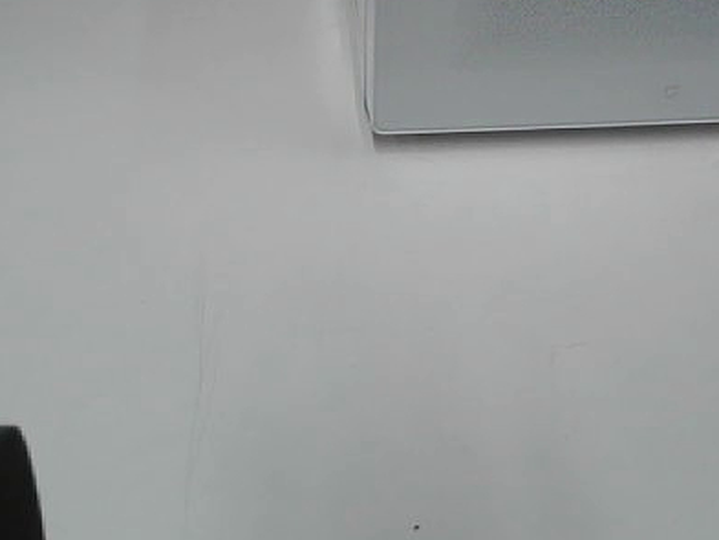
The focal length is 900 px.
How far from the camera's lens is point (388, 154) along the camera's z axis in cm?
53.5

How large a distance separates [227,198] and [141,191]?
0.049 meters

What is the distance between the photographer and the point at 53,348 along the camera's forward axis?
0.444 meters

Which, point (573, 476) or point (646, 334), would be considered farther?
point (646, 334)

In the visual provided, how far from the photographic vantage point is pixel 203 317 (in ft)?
1.493

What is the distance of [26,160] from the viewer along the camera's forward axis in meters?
0.534

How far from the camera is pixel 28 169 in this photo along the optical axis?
0.528m

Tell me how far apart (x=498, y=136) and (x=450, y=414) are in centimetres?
20.1

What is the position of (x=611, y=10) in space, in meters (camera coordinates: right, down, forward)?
(0.133, -0.137, 0.470)

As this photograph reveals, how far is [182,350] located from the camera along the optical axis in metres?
0.443

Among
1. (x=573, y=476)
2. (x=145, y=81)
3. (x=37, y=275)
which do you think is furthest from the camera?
(x=145, y=81)

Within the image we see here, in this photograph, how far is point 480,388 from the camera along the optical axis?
1.396ft

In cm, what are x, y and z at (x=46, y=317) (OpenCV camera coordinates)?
(-15.4, 2.3, 45.6)

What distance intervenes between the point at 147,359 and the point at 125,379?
0.046ft

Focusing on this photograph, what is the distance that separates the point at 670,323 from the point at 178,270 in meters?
0.254

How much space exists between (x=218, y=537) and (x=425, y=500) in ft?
0.287

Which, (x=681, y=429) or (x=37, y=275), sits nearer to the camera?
(x=681, y=429)

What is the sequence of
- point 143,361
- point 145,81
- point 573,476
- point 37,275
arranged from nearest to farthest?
point 573,476
point 143,361
point 37,275
point 145,81

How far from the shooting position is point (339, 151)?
1.766 feet

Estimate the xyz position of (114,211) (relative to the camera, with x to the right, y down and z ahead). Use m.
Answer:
(-0.135, -0.032, 0.505)

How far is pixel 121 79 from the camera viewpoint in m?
0.583

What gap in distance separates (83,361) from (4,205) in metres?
0.123

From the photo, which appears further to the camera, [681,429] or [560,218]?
[560,218]
